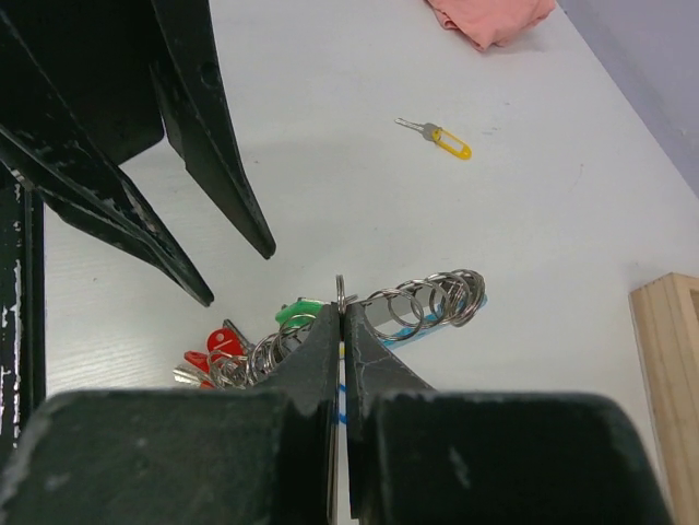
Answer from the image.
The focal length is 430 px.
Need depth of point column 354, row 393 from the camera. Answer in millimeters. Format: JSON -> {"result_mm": 77}
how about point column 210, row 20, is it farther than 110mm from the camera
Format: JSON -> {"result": true}
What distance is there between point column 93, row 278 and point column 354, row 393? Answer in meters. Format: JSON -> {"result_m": 0.309}
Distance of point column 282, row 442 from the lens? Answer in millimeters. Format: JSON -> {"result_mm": 36}
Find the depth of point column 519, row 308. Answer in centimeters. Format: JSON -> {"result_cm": 38.9}
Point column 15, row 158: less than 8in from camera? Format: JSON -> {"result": true}
